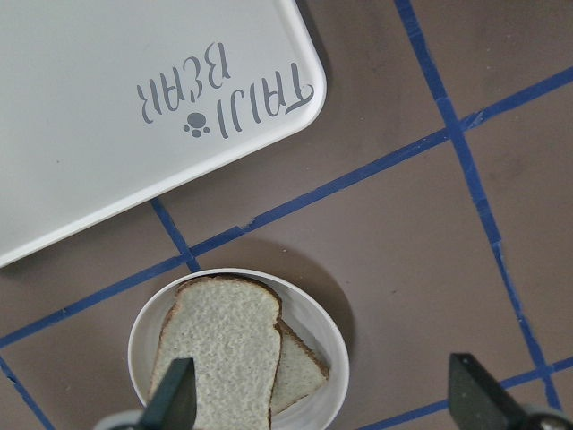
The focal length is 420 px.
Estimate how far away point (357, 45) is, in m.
0.309
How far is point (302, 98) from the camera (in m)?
0.322
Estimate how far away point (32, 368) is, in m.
0.425
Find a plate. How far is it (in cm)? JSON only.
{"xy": [315, 411], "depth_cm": 38.9}
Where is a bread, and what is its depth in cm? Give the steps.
Position in the image: (221, 322)
Opposite edges: (159, 345), (277, 361)
Size in the image = √((277 - 159)² + (361 - 345)²) = 119 px
True size ≈ 10.0 cm
Distance = focal length · true size / size in the image = 420 · 10.0 / 119 = 35.3 cm
